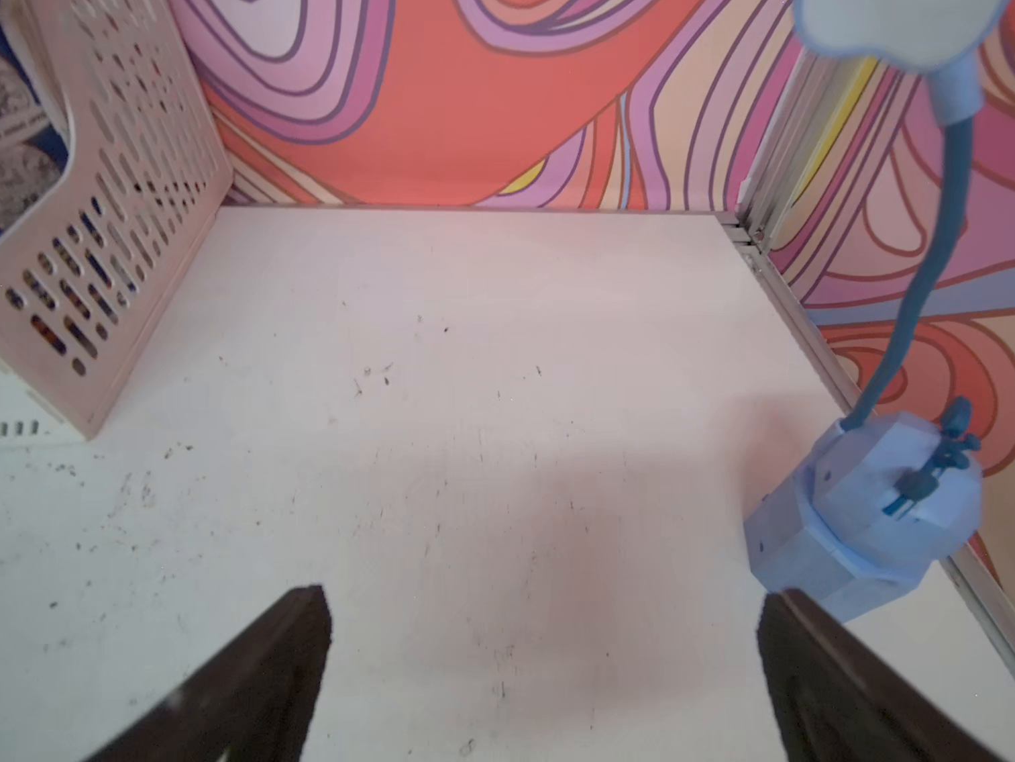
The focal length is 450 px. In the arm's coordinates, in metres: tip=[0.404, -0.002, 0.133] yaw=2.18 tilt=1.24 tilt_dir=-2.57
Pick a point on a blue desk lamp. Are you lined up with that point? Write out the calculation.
Blue desk lamp: pixel (871, 514)
Where the gripper would land if it went straight down: (519, 718)
Gap right in the picture: about 0.123 m
Gap up in the picture: about 0.050 m
Picture right, in the arm's axes = (cos(yaw), sin(yaw)) = (cos(2.18), sin(2.18)) = (-0.572, 0.820)
Picture up, in the arm's axes = (-sin(yaw), cos(yaw)) = (-0.820, -0.572)
Move = gap right * picture right + gap up * picture up = 0.123 * (-0.572, 0.820) + 0.050 * (-0.820, -0.572) = (-0.111, 0.072) m
Goal = tip + move = (0.404, -0.002) + (-0.111, 0.072) = (0.293, 0.070) m
Distance to move = sqrt((-0.111)^2 + 0.072^2) = 0.132 m
Lined up (within 0.02 m)? 0.132 >= 0.02, so no
